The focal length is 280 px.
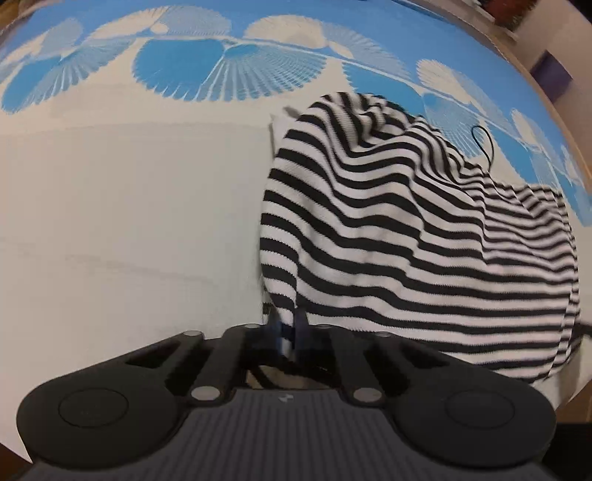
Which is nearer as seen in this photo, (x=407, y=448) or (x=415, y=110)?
(x=407, y=448)

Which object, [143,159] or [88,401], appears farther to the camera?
[143,159]

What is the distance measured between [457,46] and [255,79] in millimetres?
719

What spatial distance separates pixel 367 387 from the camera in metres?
0.063

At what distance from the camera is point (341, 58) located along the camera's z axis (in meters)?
0.344

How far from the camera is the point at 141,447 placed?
38mm

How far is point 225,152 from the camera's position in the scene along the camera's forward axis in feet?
0.782

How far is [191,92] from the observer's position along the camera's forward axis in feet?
0.854

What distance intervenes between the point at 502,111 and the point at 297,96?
1.714ft

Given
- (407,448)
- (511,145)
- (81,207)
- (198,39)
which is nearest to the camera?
(407,448)

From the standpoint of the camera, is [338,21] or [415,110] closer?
[415,110]

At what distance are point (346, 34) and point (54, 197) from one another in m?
0.511

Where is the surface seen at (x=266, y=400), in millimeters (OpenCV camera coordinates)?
(-6, 37, 59)

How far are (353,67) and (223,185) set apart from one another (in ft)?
0.937

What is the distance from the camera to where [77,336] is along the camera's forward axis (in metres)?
0.158

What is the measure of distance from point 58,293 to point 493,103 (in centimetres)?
79.7

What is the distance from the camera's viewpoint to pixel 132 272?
186 millimetres

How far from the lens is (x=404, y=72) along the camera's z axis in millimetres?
372

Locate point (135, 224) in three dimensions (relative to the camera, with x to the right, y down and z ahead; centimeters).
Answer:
(-12.5, -1.9, 19.9)

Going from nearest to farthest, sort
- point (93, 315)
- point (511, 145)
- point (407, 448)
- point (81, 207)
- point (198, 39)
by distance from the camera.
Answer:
1. point (407, 448)
2. point (93, 315)
3. point (81, 207)
4. point (198, 39)
5. point (511, 145)

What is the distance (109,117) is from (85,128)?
0.101ft

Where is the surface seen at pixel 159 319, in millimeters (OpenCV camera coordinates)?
(-94, 52, 179)

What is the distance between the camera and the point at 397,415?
2.00 inches
